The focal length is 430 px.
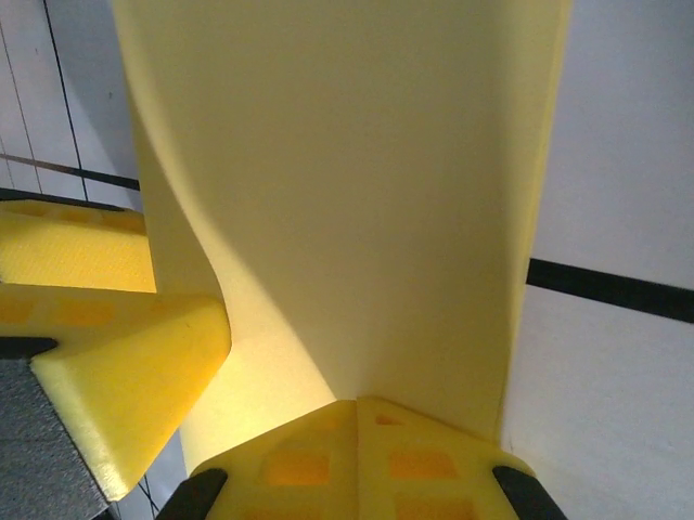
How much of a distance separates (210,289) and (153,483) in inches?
7.44

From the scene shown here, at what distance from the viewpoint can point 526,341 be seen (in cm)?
6.3

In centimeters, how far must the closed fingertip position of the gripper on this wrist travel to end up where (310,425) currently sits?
1.8

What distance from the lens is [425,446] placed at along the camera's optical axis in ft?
0.228

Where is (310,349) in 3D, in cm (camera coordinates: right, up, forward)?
(-0.8, -2.0, 9.9)

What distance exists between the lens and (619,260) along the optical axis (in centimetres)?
5.2

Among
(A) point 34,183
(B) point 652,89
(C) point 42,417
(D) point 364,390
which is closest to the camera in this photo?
(B) point 652,89

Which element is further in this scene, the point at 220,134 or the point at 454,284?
the point at 220,134

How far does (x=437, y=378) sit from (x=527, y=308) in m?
0.023

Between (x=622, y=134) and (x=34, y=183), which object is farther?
(x=34, y=183)

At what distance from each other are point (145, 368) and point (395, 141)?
0.061 metres

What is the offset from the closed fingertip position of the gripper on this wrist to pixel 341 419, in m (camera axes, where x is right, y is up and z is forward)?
(-0.003, 0.006, -0.014)

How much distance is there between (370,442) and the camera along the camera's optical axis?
70 mm

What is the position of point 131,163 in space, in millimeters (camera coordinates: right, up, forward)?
(-78, 37, 154)

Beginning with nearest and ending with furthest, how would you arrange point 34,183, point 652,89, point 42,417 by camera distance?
point 652,89
point 42,417
point 34,183

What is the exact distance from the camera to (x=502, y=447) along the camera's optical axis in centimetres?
7.1

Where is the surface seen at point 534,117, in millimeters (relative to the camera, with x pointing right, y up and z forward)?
(24, 19, 55)

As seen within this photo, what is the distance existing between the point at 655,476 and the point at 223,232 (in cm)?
10.1

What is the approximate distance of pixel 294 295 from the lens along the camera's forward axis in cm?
9.9

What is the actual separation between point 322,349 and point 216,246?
4.6 cm

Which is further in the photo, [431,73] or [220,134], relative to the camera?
[220,134]

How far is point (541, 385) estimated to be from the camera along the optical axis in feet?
0.207

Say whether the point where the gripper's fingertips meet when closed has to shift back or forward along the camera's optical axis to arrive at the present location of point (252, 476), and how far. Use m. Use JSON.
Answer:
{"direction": "back", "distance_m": 0.031}

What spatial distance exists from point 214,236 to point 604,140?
9.6 centimetres

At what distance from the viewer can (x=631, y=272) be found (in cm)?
5.1

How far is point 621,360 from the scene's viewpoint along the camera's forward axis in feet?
0.178

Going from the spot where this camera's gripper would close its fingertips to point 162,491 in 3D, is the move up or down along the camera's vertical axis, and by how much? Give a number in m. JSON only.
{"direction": "down", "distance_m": 0.093}
